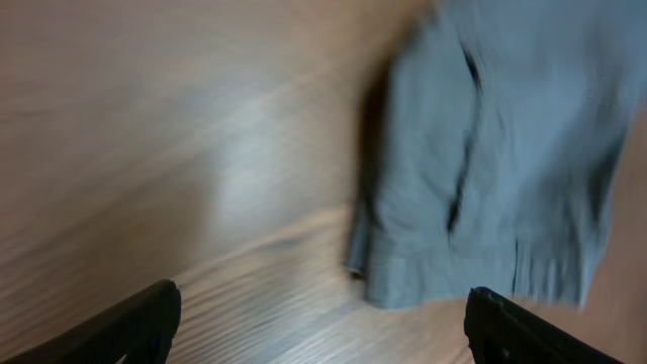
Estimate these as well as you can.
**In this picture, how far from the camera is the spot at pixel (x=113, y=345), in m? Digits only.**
0.067

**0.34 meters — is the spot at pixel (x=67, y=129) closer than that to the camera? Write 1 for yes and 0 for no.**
1

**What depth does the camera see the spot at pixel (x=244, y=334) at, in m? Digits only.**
0.218

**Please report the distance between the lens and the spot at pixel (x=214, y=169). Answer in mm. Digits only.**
213

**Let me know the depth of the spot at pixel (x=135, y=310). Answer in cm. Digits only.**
7.4

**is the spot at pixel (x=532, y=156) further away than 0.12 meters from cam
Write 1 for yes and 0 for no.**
1

